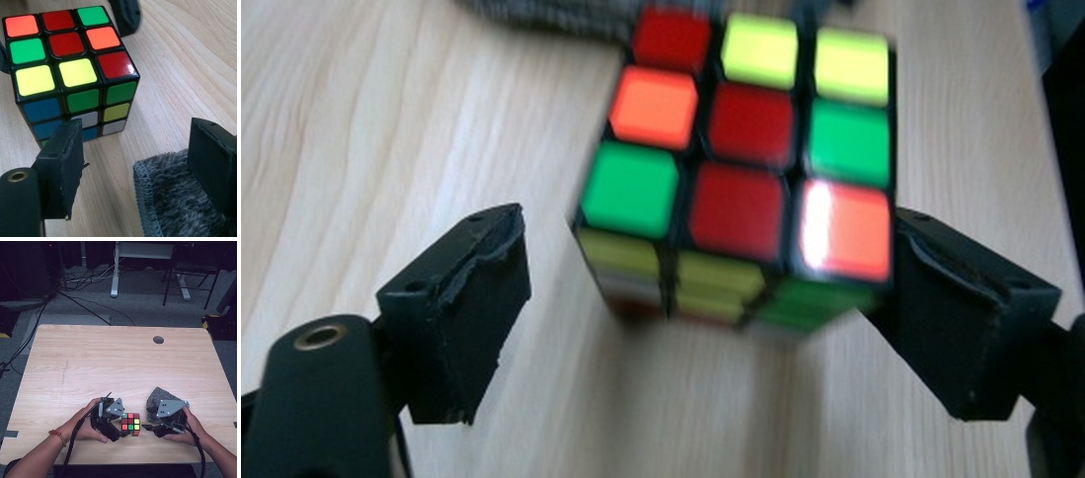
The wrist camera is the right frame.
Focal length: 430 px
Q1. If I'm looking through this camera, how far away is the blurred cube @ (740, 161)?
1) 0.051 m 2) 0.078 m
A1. 2

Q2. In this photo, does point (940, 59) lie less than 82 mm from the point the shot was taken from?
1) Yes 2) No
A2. 2

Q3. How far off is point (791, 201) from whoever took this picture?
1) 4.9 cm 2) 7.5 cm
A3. 2

